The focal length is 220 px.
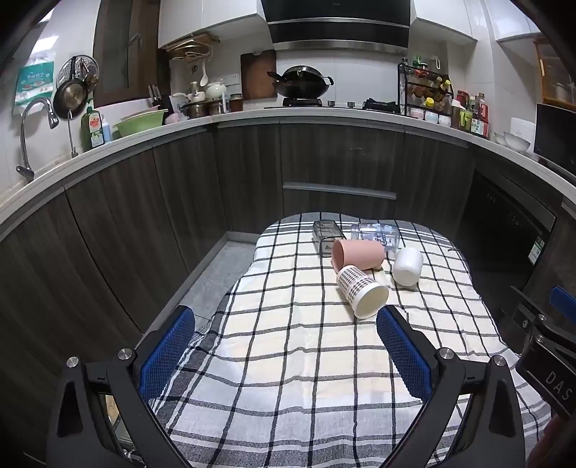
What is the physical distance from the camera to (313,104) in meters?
1.050

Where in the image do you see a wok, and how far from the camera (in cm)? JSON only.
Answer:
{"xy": [300, 82], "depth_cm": 92.6}

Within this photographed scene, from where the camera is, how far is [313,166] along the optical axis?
1.025 metres

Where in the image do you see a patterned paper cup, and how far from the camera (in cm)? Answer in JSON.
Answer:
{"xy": [361, 292], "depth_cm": 34.5}

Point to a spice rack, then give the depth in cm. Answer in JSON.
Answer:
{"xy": [425, 90], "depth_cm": 89.7}

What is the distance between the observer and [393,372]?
0.888 ft

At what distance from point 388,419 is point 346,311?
8.47 inches

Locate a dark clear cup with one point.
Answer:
(325, 234)

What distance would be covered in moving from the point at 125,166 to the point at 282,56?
1299mm

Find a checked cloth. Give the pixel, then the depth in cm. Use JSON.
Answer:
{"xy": [288, 360], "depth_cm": 30.9}

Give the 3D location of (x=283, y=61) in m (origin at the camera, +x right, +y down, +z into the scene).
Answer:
(-0.014, -1.286, 1.151)

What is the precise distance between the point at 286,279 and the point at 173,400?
0.325 metres

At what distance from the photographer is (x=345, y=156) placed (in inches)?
37.61

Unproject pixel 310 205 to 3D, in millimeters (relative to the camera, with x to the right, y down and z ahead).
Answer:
(132, -209, 1148)

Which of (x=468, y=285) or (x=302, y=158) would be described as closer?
(x=468, y=285)

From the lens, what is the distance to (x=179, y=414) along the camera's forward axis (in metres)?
0.219

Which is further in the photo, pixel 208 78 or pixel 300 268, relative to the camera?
pixel 208 78

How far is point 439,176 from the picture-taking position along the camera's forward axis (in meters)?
0.853

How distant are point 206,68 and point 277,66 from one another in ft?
1.873

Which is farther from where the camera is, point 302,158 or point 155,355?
point 302,158

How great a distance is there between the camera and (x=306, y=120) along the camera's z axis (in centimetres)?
90.0

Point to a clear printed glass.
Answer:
[376,236]

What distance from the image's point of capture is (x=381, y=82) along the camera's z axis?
1.081 m
